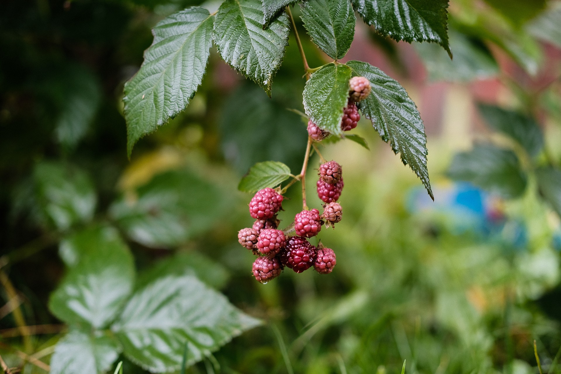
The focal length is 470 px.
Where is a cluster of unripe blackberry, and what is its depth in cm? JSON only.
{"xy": [307, 220], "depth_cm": 21.6}
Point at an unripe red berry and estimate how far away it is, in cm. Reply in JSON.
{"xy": [298, 254], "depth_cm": 21.8}
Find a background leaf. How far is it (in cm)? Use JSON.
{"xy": [168, 72], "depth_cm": 23.2}
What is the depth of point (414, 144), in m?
0.207
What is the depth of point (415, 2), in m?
0.225
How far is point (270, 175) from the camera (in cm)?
23.8
